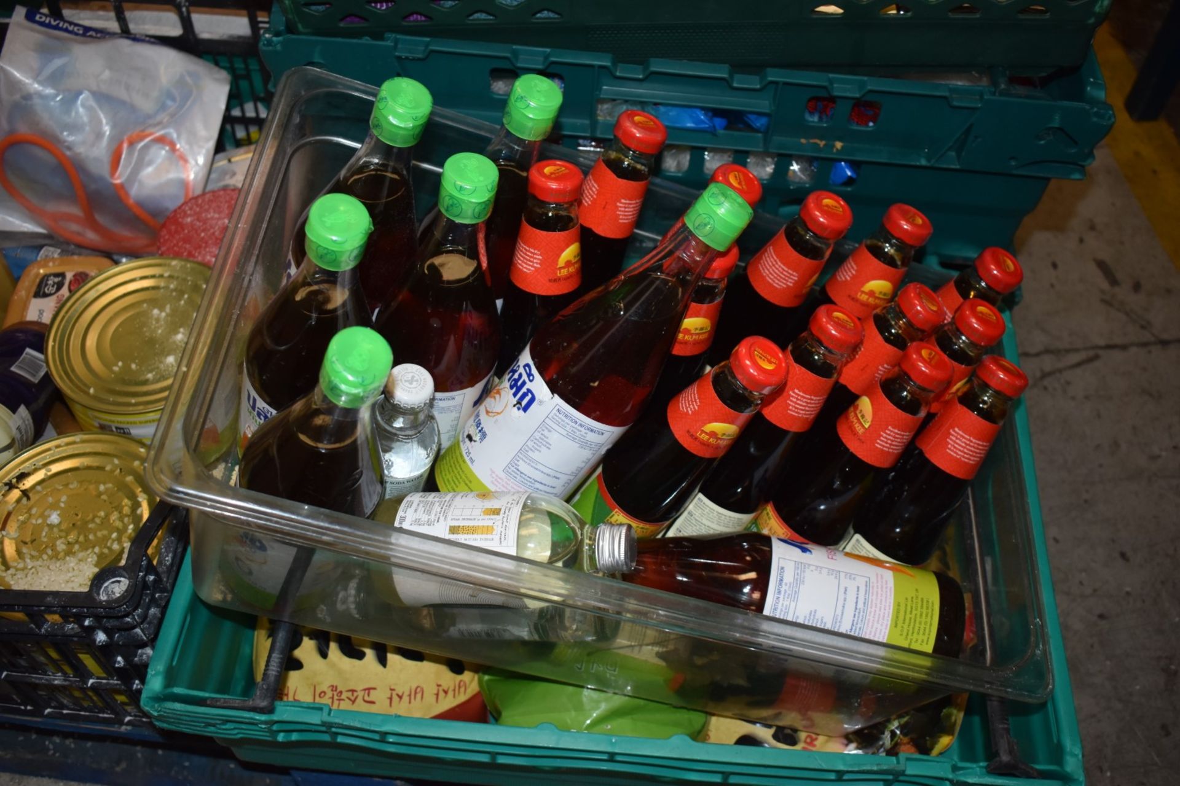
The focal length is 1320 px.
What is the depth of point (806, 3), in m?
0.880
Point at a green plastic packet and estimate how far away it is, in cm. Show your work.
Location: (583, 707)
Edges: (479, 688), (704, 728)
Size in the image = √((704 - 479)² + (728 - 688)²) = 229 px
True size ≈ 14.5 cm
Depth = focal length × true size / size in the image = 1320 × 14.5 / 229 = 83.6 cm
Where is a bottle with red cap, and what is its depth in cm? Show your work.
Location: (773, 430)
Edges: (702, 534), (849, 317)
Size in the image = √((849 - 702)² + (534 - 317)²) = 262 px
True size ≈ 16.7 cm
Depth = focal length × true size / size in the image = 1320 × 16.7 / 262 = 84.1 cm
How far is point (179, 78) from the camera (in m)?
1.013
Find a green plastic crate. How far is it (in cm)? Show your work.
Location: (773, 94)
Edges: (260, 47), (1104, 136)
Size in the image = √((1104 - 260)² + (136 - 47)²) = 849 px
True size ≈ 57.2 cm
Depth = focal length × true size / size in the image = 1320 × 57.2 / 849 = 88.9 cm
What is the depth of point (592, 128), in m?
0.901
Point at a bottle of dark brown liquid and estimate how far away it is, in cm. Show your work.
Location: (809, 587)
Edges: (636, 552), (964, 618)
Size in the image = √((964 - 636)² + (618 - 552)²) = 335 px
True size ≈ 20.0 cm
Depth = focal length × true size / size in the image = 1320 × 20.0 / 335 = 78.8 cm
